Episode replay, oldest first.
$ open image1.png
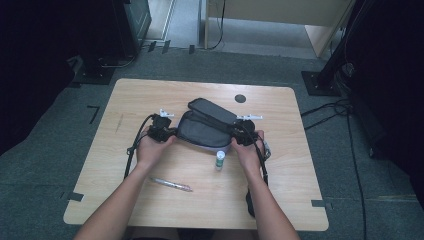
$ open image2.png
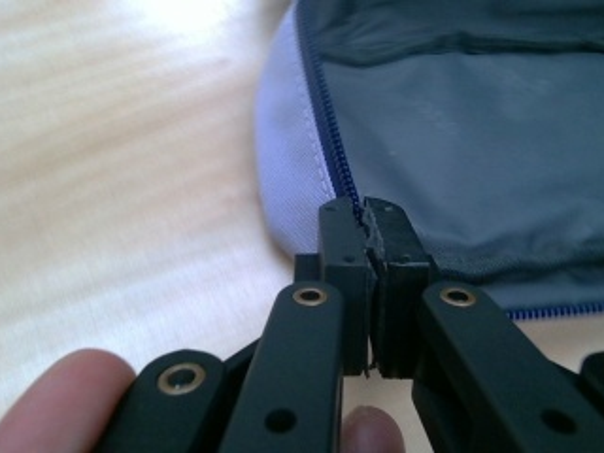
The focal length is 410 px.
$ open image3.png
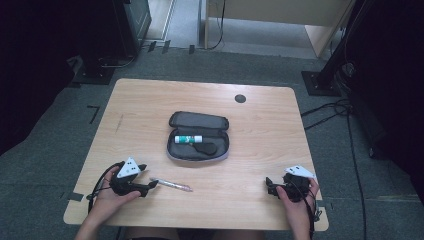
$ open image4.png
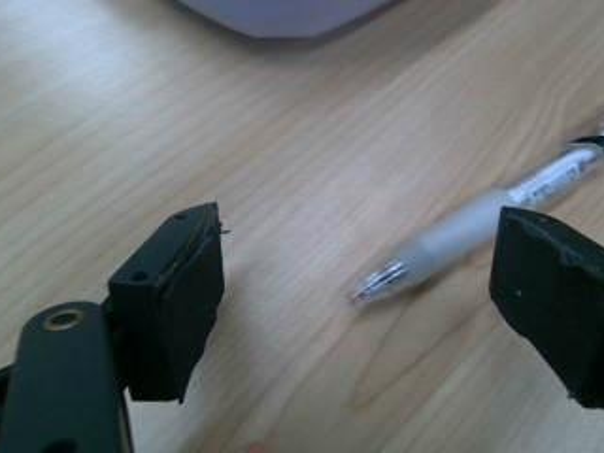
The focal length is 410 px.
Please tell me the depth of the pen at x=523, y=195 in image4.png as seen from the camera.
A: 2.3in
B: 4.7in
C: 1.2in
B
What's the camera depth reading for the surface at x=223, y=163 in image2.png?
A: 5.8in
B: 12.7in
A
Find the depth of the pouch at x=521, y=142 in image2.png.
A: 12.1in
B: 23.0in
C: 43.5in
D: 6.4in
D
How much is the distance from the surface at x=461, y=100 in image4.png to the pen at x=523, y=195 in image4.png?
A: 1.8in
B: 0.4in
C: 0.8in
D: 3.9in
A
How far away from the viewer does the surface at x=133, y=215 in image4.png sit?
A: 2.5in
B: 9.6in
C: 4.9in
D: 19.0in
C
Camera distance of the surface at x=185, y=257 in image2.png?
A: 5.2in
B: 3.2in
A
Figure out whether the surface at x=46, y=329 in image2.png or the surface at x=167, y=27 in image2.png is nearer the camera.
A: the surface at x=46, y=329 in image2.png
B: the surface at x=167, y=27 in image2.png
A
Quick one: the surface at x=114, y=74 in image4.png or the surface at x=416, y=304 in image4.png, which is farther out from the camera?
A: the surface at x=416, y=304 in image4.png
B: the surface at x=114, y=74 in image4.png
B
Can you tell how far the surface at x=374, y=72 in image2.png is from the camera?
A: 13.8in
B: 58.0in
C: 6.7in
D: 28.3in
C
